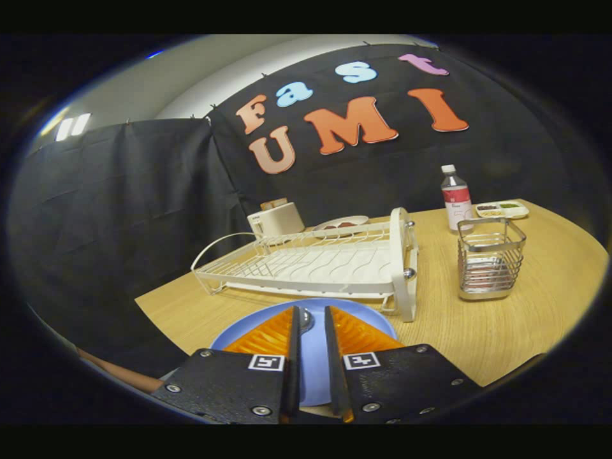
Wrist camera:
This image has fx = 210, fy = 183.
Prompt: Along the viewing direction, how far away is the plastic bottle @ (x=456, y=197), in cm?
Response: about 35.5 centimetres

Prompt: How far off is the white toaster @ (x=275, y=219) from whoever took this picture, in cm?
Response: about 72.3 centimetres

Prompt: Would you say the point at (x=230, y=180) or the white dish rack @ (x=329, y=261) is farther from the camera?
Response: the point at (x=230, y=180)

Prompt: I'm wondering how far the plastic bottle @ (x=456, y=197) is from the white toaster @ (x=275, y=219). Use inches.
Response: about 22.1 inches

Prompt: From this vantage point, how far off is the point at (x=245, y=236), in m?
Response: about 1.188 metres

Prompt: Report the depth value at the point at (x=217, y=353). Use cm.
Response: about 6.9 centimetres

